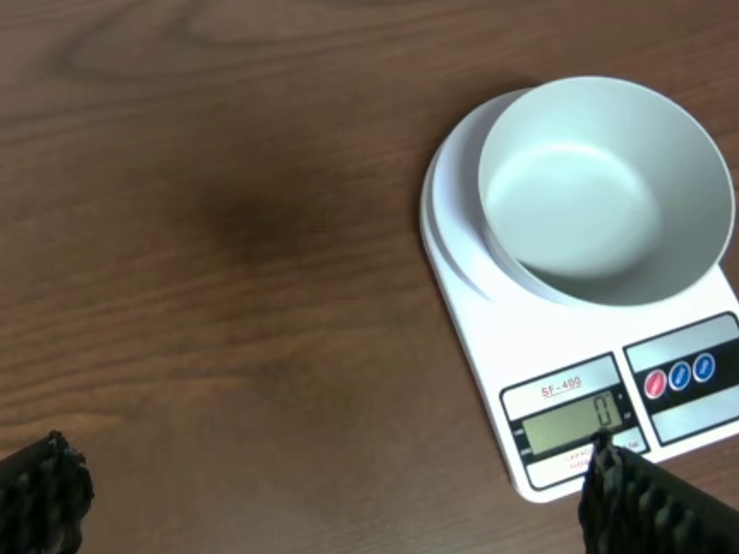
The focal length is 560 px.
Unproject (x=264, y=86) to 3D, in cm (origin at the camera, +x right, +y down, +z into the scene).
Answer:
(-7.1, -12.8, 37.3)

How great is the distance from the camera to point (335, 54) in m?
0.38

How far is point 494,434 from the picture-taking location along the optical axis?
314mm

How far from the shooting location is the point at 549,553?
0.30 m

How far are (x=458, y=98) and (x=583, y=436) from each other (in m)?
0.22

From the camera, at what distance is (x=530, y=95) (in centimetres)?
28.0

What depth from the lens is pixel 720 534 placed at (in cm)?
7.1

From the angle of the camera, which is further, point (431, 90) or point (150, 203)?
point (431, 90)

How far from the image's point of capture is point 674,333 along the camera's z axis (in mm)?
312

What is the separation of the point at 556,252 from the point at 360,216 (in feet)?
0.38

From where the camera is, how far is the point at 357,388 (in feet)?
1.04

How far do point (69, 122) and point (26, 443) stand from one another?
0.677ft

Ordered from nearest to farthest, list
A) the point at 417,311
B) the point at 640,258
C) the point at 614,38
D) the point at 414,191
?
the point at 640,258 < the point at 417,311 < the point at 414,191 < the point at 614,38

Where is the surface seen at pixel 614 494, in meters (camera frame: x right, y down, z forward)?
(0.040, 0.036, 0.093)

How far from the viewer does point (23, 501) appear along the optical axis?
8.0 cm

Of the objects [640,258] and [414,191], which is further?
[414,191]

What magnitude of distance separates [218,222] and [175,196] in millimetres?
34

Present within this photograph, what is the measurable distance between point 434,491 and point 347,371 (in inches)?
3.17

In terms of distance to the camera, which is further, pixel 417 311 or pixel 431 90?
pixel 431 90

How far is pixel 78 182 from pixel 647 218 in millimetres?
341

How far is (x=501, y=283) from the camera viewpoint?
0.30 m

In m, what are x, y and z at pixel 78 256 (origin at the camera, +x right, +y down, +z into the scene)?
(-0.181, -0.013, 0.335)

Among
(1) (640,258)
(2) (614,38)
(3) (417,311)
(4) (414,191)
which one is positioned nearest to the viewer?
(1) (640,258)
